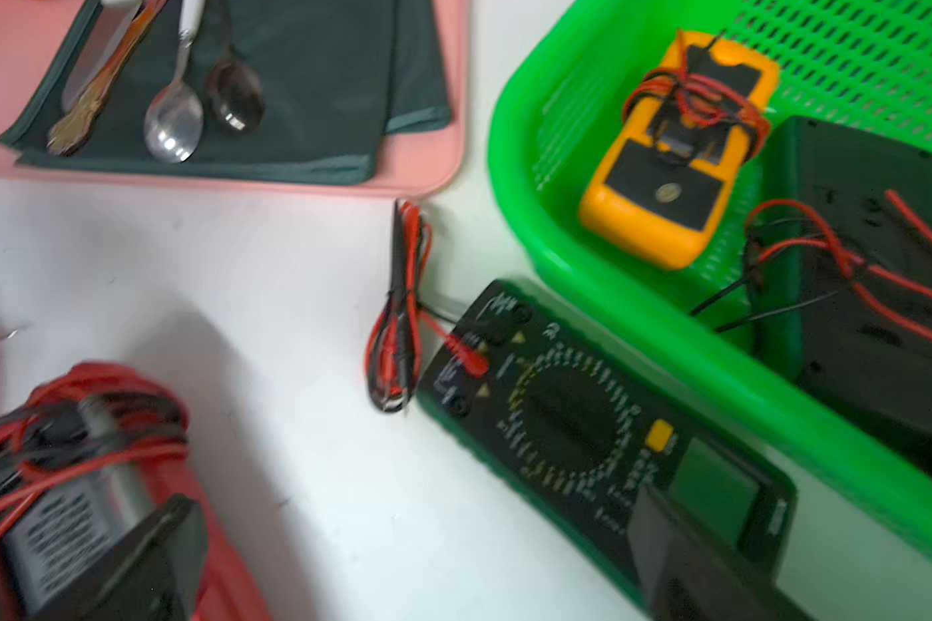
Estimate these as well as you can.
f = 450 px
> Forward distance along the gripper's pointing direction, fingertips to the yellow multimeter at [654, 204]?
Approx. 16.7 cm.
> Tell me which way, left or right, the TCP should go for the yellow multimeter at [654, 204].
Right.
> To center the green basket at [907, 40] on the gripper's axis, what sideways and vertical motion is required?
Right: 27.8 cm, up: 7.9 cm.
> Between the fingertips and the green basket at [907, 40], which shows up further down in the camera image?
The fingertips.
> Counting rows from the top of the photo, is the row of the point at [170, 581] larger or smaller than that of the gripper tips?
Larger.
